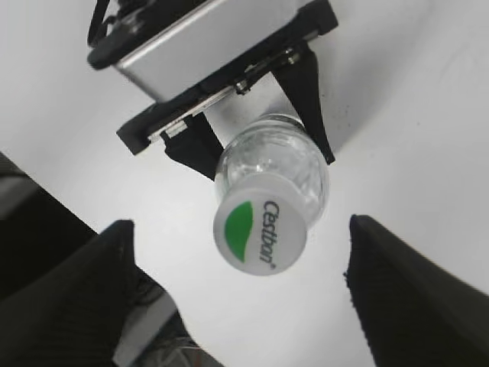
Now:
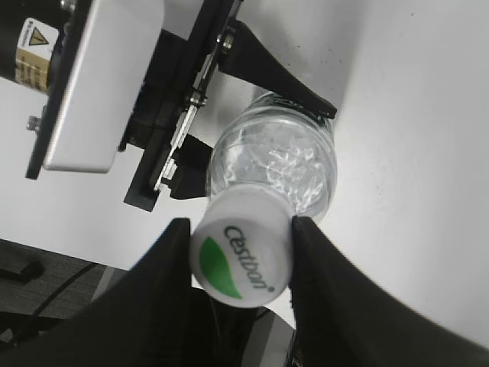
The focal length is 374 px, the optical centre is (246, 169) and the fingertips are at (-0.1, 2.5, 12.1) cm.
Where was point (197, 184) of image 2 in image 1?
[198, 155]
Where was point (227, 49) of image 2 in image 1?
[288, 63]
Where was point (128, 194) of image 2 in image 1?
[124, 128]
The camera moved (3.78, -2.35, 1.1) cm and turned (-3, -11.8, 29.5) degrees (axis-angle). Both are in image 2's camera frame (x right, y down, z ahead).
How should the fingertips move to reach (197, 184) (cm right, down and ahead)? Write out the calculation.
In image 1: (198, 155)
Lens distortion: small
Corrected for the turn = (198, 155) rotated by (3, 11.8, -29.5) degrees = (266, 142)
Shift in x = 266 - 197 = 69 px
Pixels from centre = 266 - 246 = 20 px
Depth = (focal length · move right - pixels from centre · move ahead) / shift = (374 · 3.78 - 20 · 1.1) / 69 = (1413.72 - 22) / 69 = 1391.72 / 69 = 20.2 cm
Right of the camera = (x - centre x) · depth / focal length = (197 - 246) · 20.2 / 374 = -2.6 cm
Down from the camera = (y - centre y) · depth / focal length = (184 - 169) · 20.2 / 374 = 0.8 cm
From the fingertips = (right, down, depth) - fingertips = (-2.6, 0.8, 20.2) - (-0.1, 2.5, 12.1) = (-2.5, -1.7, 8.1) cm
Between the fingers? no
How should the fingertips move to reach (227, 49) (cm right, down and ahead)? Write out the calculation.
In image 1: (288, 63)
Lens distortion: small
Corrected for the turn = (288, 63) rotated by (3, 11.8, -29.5) degrees = (300, 12)
Shift in x = 300 - 227 = 73 px
Pixels from centre = 300 - 246 = 54 px
Depth = (focal length · move right - pixels from centre · move ahead) / shift = (374 · 3.78 - 54 · 1.1) / 73 = (1413.72 - 59.4) / 73 = 1354.32 / 73 = 18.6 cm
Right of the camera = (x - centre x) · depth / focal length = (227 - 246) · 18.6 / 374 = -0.9 cm
Down from the camera = (y - centre y) · depth / focal length = (49 - 169) · 18.6 / 374 = -6.0 cm
From the fingertips = (right, down, depth) - fingertips = (-0.9, -6.0, 18.6) - (-0.1, 2.5, 12.1) = (-0.8, -8.5, 6.5) cm
Between the fingers? no
